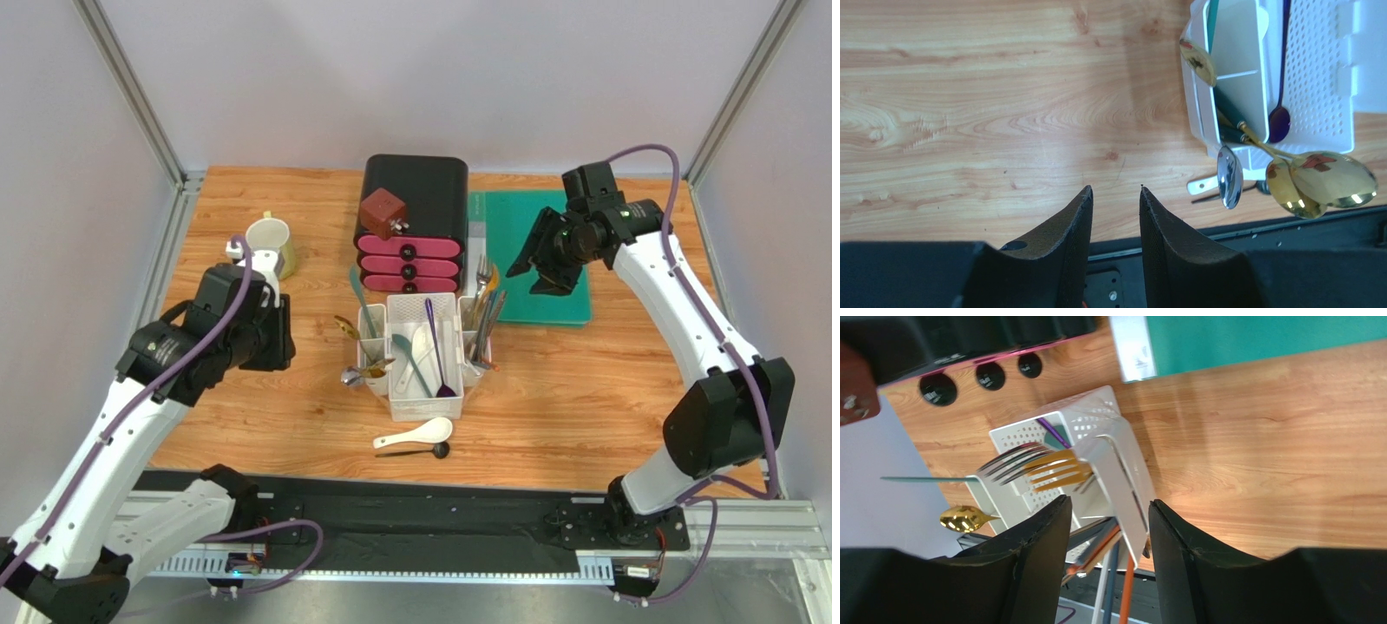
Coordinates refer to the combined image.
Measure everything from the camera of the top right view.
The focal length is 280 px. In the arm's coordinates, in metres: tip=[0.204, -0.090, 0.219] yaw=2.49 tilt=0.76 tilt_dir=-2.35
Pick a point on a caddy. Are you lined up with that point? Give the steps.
Caddy: pixel (1318, 70)
Going straight down, the gripper lands at: (1097, 150)
Gap right in the image ≈ 0.250 m
Gap up in the image ≈ 0.098 m
Image right, in the arm's axes = (cos(yaw), sin(yaw)) = (cos(2.49), sin(2.49)) = (-0.795, 0.606)
Image up, in the arm's axes = (-sin(yaw), cos(yaw)) = (-0.606, -0.795)
Move = gap right * image right + gap up * image up = 0.250 * (-0.795, 0.606) + 0.098 * (-0.606, -0.795) = (-0.258, 0.074) m
Target = tip + move = (0.204, -0.090) + (-0.258, 0.074) = (-0.054, -0.016) m
Distance to move = sqrt((-0.258)^2 + 0.074^2) = 0.268 m
Lined up (within 0.02 m)? 0.268 >= 0.02, so no
